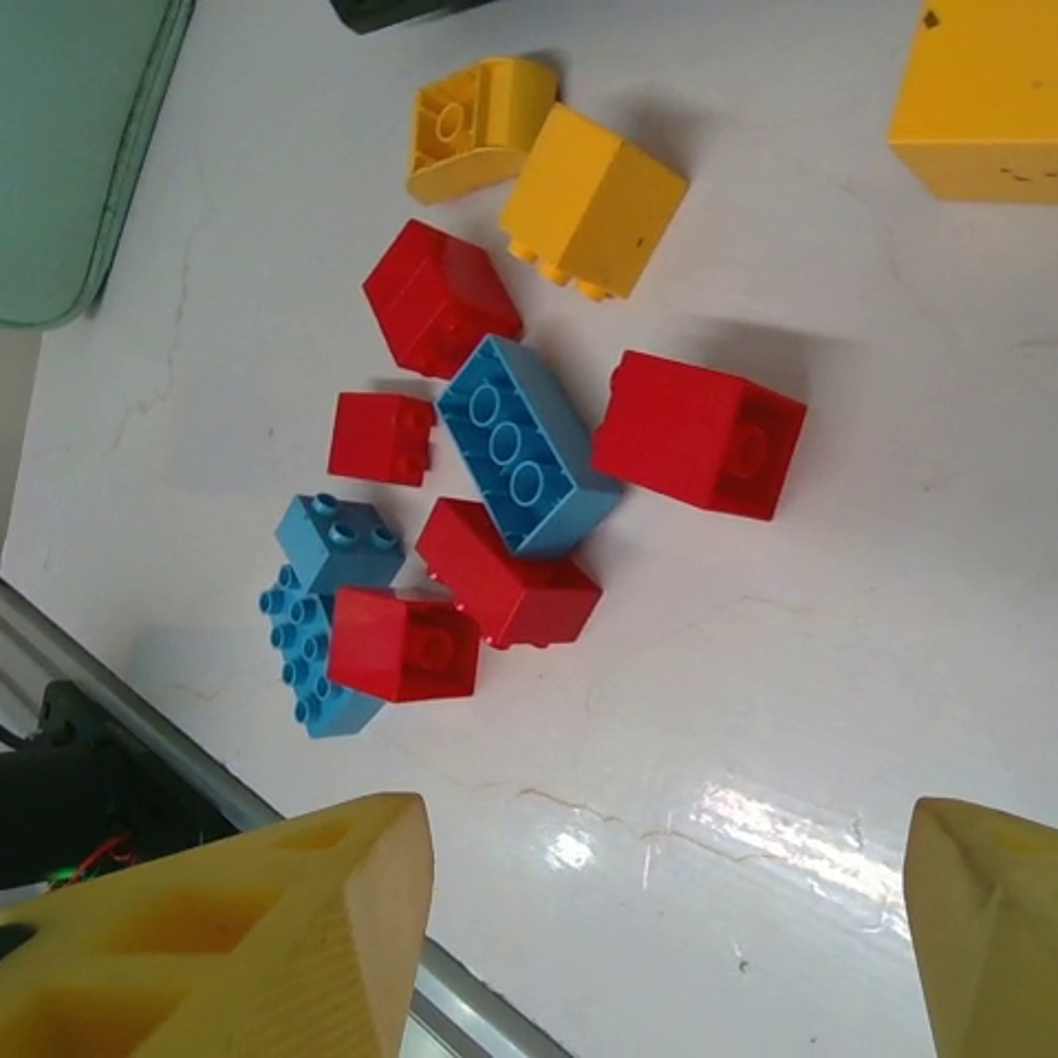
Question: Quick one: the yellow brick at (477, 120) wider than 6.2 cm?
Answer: No

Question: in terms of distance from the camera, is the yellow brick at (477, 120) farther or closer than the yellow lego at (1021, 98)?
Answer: Farther

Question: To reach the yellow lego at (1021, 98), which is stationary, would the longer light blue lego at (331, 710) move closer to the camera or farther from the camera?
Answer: Closer

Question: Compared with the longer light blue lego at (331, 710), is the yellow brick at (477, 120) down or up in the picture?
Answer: Up

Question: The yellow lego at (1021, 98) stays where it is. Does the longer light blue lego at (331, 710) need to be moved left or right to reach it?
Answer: Right

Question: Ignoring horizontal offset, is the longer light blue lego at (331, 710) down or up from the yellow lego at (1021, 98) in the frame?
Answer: Down

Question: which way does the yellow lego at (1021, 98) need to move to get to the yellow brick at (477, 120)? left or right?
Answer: Left

